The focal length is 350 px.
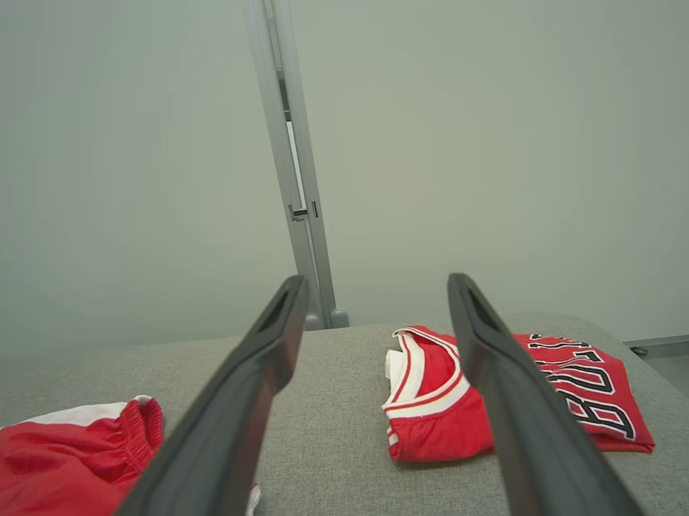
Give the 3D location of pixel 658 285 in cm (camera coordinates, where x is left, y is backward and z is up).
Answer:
(-70.6, -73.6, -6.3)

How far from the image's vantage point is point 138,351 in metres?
0.492

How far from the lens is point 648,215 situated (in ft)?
2.232

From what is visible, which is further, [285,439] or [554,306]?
[554,306]

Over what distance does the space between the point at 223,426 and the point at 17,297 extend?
953 millimetres

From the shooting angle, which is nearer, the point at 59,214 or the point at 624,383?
the point at 624,383

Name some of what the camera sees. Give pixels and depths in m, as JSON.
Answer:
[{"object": "jersey", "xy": [423, 386], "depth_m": 0.308}, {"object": "shorts", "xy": [50, 458], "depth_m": 0.273}]

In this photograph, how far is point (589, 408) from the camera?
0.873 feet

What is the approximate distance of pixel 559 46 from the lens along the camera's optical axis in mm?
579

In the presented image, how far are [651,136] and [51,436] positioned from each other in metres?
0.979

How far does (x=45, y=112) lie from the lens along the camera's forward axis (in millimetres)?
634

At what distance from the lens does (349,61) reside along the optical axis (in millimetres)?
601

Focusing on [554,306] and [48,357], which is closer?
[48,357]

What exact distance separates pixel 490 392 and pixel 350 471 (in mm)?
237

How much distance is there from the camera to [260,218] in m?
0.698

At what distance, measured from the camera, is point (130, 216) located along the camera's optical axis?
0.696 metres

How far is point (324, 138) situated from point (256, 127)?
123 millimetres

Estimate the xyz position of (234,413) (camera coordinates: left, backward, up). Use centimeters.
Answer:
(2.1, -6.7, -2.9)
